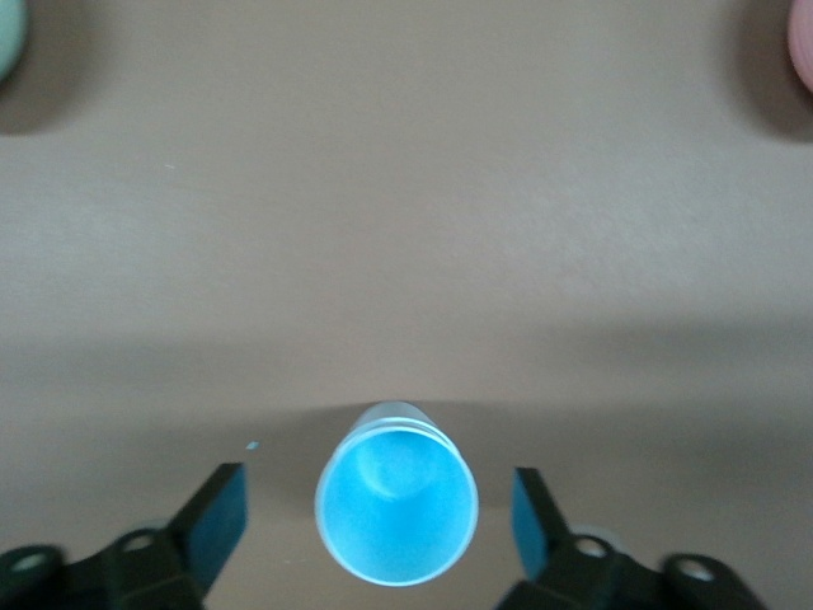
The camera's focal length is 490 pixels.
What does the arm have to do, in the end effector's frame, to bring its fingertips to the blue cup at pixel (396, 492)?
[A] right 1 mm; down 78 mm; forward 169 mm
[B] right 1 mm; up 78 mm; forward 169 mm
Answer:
A
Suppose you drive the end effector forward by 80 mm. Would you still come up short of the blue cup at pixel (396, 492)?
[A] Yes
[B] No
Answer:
A
